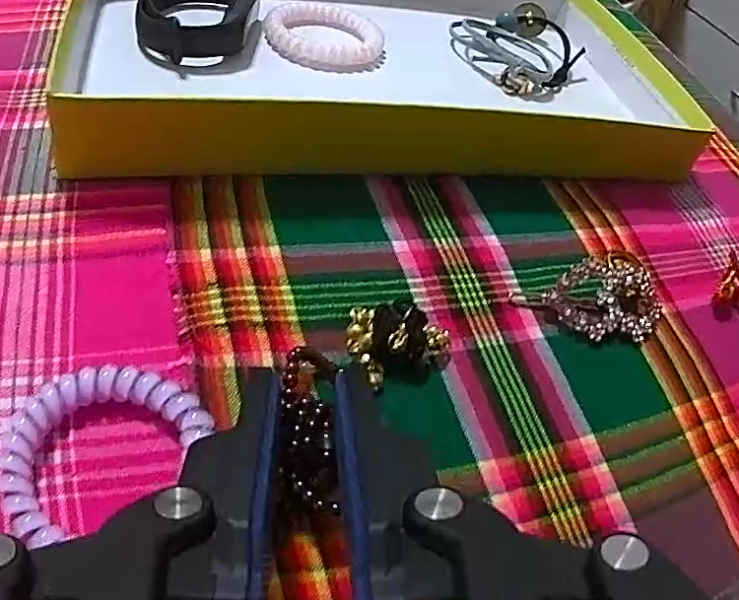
depth at pixel (x=683, y=15): 80.8 centimetres.
pixel (x=474, y=222) depth value: 21.3 centimetres.
farther target (pixel (x=180, y=123), pixel (x=380, y=499)): Pixel (x=180, y=123).
measured depth of pixel (x=118, y=210): 17.9 centimetres.
farther from lens, pixel (x=519, y=265) or pixel (x=641, y=217): Pixel (x=641, y=217).
distance between pixel (x=380, y=499) and pixel (x=180, y=123): 13.5 centimetres.
